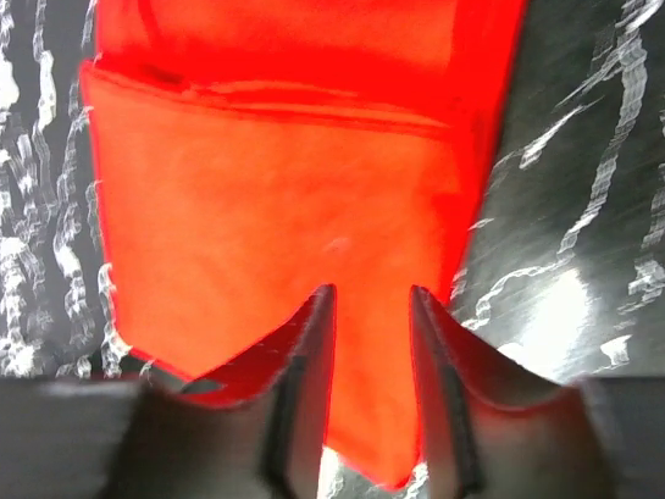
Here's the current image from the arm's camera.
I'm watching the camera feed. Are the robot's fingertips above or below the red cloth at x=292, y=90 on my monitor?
Below

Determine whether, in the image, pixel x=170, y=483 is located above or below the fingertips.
Below

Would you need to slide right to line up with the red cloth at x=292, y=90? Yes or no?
No

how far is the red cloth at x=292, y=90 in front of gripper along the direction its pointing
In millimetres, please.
Roughly 113 mm

